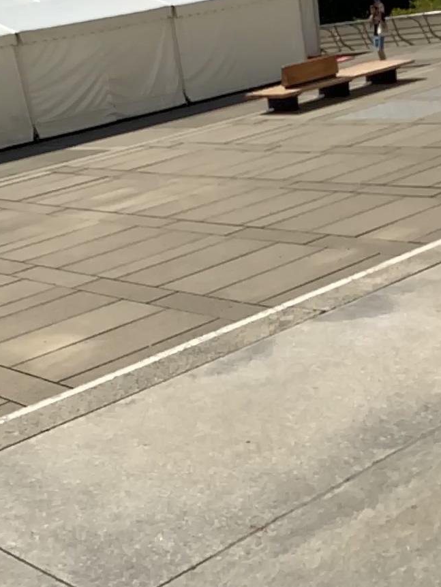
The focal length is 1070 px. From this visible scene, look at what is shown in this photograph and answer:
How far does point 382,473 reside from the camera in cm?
315

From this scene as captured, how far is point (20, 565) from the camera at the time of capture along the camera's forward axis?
10.0ft

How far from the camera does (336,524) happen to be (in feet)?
9.46

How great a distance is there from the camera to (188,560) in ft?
9.34

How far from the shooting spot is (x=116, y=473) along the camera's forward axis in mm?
3407

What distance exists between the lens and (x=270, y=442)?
3501mm
